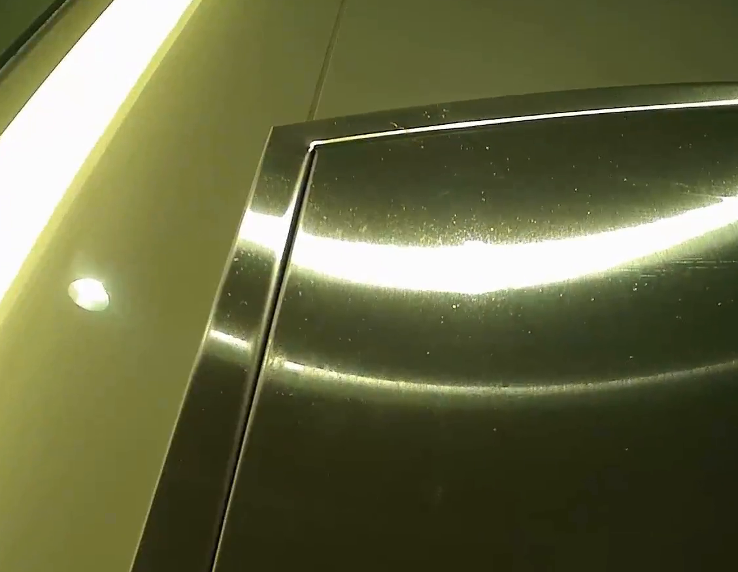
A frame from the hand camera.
The distance between the lens and pixel (x=719, y=459) is 16.3 centimeters.
Between pixel (x=64, y=180) and pixel (x=623, y=116), the object deeper in the scene is pixel (x=64, y=180).
The segment joining pixel (x=623, y=116) and pixel (x=64, y=180) has a length of 29.1 centimeters.
